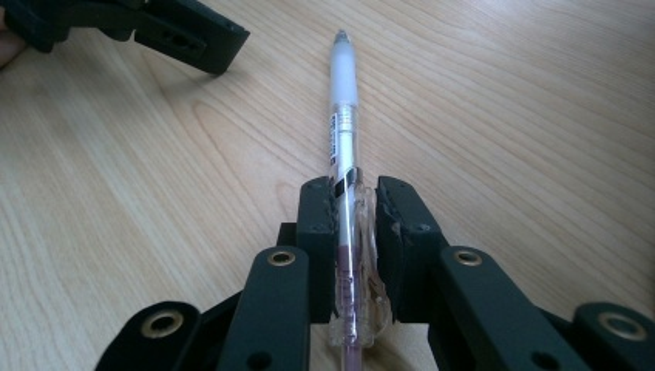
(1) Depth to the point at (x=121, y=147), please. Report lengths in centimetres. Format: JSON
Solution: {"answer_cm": 13.4}
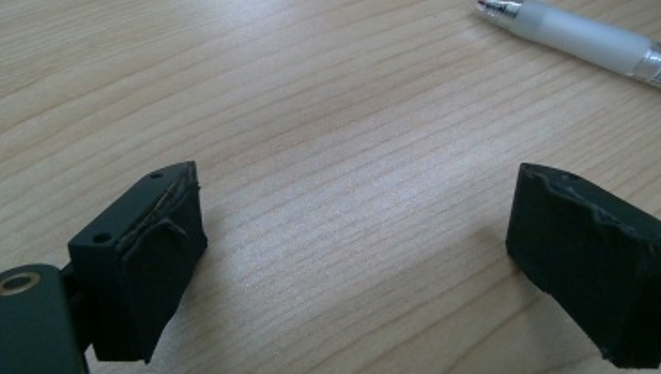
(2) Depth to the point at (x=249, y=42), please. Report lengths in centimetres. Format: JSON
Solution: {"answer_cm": 13.1}
